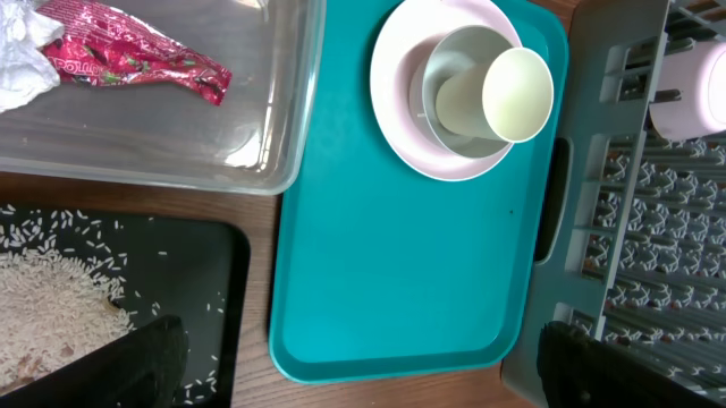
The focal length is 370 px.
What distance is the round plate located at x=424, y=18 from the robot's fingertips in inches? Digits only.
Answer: 13.5
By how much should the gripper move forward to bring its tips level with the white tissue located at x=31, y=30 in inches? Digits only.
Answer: 6.4
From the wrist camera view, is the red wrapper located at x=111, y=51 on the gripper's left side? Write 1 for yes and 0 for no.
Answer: 1
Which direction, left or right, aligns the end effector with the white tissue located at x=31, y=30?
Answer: left
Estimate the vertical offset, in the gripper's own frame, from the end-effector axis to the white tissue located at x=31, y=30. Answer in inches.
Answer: up by 2.8
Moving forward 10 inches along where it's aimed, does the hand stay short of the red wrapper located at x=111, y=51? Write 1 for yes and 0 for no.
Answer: 0
